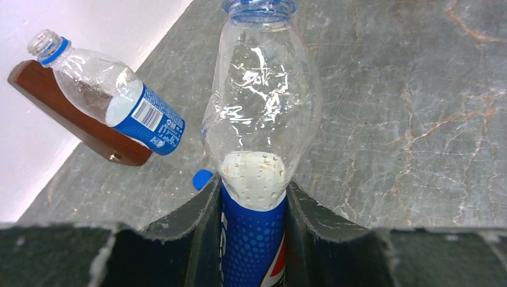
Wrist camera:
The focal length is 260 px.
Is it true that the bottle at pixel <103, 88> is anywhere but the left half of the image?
no
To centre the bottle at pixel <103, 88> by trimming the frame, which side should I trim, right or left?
right
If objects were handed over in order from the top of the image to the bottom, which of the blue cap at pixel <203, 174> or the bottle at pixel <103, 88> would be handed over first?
the bottle
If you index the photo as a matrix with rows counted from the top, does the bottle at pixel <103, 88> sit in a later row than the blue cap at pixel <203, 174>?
no
